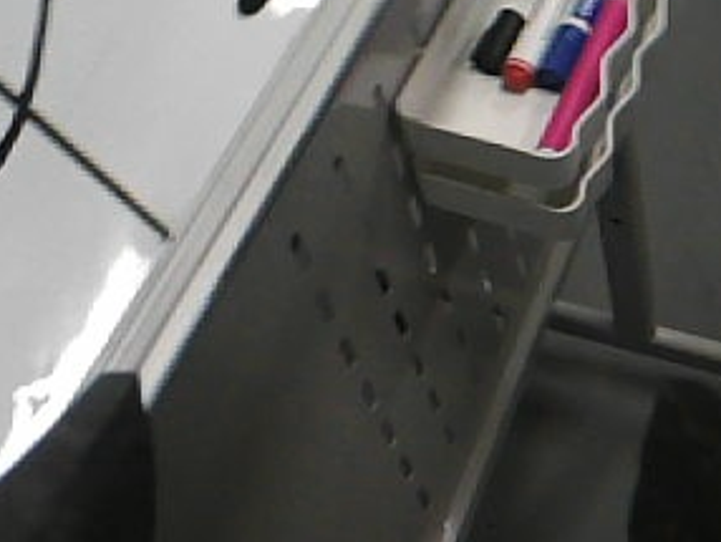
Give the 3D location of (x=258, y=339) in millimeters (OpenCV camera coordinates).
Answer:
(-39, 26, 485)

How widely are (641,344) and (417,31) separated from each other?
0.711 m

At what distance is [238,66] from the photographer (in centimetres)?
36.9

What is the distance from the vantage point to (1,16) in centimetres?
34.0

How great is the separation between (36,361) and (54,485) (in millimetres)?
242

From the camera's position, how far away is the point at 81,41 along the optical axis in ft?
1.145

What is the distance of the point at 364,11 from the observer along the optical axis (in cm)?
39.2

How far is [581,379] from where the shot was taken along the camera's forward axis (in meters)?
1.247

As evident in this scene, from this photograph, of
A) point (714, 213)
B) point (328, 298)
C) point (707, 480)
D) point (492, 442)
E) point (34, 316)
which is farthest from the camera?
point (714, 213)

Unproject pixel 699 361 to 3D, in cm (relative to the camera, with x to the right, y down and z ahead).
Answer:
(32.5, 8.6, 120.5)

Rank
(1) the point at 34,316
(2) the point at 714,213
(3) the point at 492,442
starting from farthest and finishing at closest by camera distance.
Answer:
(2) the point at 714,213
(3) the point at 492,442
(1) the point at 34,316

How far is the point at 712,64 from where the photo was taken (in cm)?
143.6

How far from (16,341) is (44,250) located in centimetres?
2.5

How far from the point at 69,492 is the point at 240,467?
1.364 ft

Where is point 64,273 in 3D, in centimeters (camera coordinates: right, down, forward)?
(-7.8, 0.0, 33.3)

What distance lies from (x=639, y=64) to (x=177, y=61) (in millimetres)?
289

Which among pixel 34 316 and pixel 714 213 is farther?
pixel 714 213

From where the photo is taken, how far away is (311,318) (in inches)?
20.74

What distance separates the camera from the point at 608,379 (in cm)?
124.1

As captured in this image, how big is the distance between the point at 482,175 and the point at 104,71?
25.2 centimetres

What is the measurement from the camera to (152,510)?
0.119 meters

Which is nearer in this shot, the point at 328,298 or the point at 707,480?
the point at 707,480

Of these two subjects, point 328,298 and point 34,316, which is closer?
point 34,316
